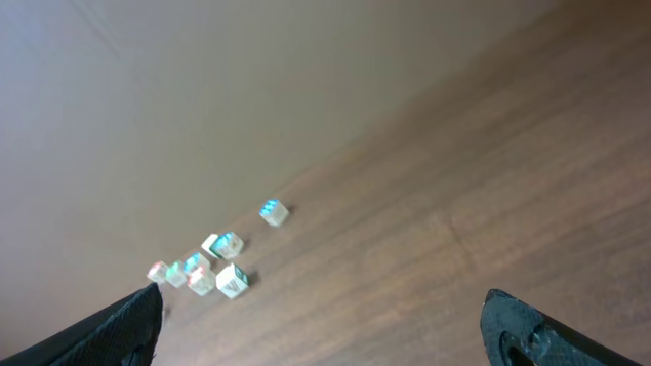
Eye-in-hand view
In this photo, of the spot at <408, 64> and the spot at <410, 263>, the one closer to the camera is the spot at <410, 263>.
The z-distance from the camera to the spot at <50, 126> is 56.0 cm.
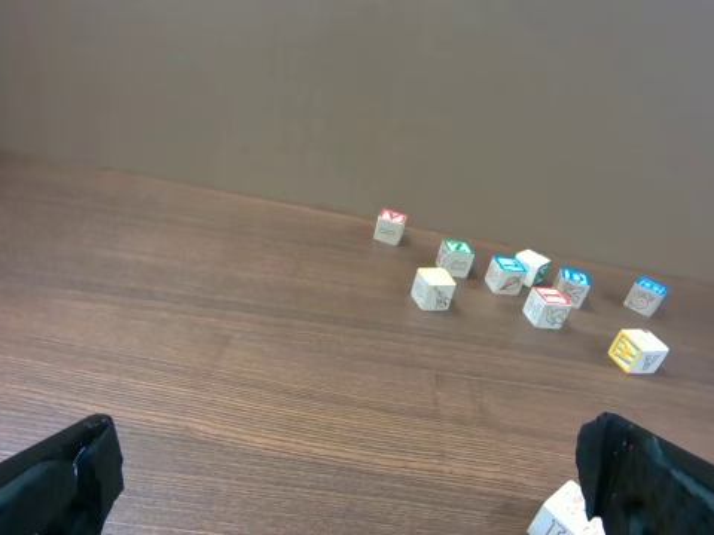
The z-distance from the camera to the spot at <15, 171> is 56.5 cm.
